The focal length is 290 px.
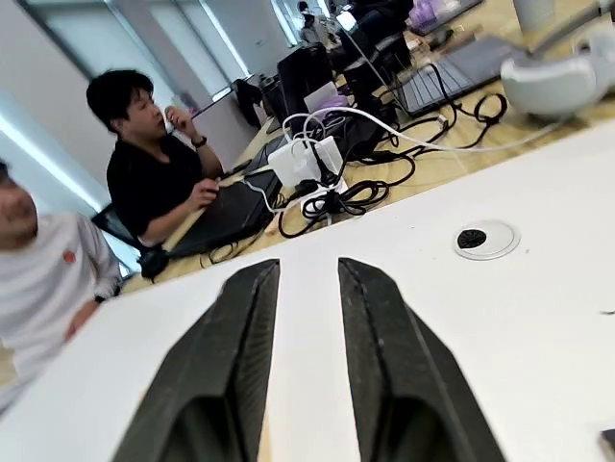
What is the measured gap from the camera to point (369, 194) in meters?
0.47

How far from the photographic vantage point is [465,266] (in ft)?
0.93

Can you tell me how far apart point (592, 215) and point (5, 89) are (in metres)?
1.76

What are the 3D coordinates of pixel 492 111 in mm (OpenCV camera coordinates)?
(301, -223, 474)

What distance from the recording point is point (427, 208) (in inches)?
14.71

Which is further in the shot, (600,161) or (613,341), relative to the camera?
(600,161)

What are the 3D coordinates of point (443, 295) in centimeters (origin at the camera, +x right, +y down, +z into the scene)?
(12.6, 4.3, 27.1)

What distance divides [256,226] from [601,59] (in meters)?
0.54

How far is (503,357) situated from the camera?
209mm

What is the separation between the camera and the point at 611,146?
0.966ft

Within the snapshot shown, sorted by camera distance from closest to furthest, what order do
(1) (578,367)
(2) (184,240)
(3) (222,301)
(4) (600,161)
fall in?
1. (3) (222,301)
2. (1) (578,367)
3. (4) (600,161)
4. (2) (184,240)

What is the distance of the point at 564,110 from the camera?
14.16 inches

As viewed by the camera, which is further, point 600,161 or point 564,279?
point 600,161

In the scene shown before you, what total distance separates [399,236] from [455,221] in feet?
0.21

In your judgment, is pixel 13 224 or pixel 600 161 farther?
pixel 13 224

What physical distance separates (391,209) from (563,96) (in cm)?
23.6

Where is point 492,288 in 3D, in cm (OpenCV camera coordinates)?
(16.0, 3.4, 25.2)

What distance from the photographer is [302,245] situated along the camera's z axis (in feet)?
1.51

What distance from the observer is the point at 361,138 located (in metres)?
0.63

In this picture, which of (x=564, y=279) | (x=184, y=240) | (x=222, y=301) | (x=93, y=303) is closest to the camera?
(x=222, y=301)

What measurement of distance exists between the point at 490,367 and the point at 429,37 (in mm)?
1269

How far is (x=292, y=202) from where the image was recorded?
0.60 m

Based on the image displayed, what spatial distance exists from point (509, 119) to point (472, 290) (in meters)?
0.33
